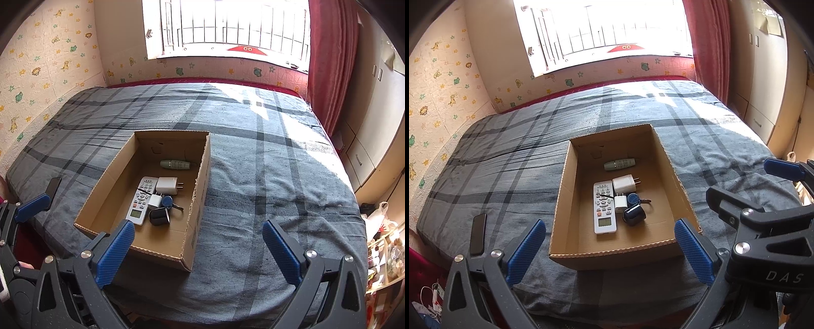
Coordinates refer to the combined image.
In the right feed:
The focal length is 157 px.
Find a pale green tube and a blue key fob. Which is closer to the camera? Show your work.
Pale green tube: at (619, 164), depth ≈ 42.7 cm
Blue key fob: at (633, 197), depth ≈ 34.2 cm
Comparison: 34.2 < 42.7
Answer: blue key fob
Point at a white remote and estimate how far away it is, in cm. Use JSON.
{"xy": [603, 207], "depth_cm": 34.5}
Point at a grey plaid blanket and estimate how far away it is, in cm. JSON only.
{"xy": [509, 164], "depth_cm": 56.9}
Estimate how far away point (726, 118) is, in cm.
52.3
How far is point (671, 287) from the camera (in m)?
0.213
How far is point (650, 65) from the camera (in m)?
1.094
